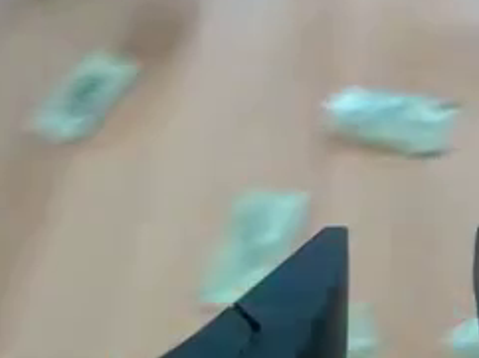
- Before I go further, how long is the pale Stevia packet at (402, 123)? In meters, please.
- It comes to about 0.066 m.
